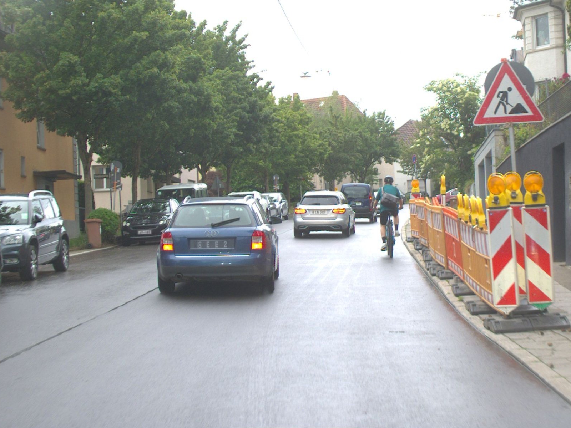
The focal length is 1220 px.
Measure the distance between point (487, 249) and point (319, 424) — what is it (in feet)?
24.7

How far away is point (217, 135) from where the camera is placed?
52756mm

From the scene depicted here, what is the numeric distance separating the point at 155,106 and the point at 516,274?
2871cm

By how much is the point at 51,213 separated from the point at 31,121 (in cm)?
2156

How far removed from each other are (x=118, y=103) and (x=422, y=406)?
35.9m

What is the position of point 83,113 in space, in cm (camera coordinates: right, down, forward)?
(-660, -328, 4009)

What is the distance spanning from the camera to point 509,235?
12859 mm

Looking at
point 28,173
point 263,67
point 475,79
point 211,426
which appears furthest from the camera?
point 263,67

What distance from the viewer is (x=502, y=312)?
47.4ft

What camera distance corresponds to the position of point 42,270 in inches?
886

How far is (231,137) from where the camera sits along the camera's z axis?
2113 inches

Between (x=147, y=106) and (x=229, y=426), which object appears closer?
(x=229, y=426)

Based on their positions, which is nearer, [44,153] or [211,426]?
[211,426]

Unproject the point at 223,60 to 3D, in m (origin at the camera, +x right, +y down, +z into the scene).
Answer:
(-2.72, -6.75, 53.91)

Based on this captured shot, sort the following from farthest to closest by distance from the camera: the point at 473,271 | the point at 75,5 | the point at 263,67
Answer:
the point at 263,67 > the point at 75,5 > the point at 473,271

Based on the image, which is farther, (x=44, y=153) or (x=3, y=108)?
(x=44, y=153)

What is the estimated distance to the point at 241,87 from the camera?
54.7 meters

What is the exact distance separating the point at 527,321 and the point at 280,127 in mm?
56380

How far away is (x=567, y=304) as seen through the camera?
15355 millimetres

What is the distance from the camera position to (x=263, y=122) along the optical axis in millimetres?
61356

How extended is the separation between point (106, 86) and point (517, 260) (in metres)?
25.7

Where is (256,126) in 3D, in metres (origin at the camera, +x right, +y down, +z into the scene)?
(-1.46, -4.37, 61.33)

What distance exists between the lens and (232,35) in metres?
60.8
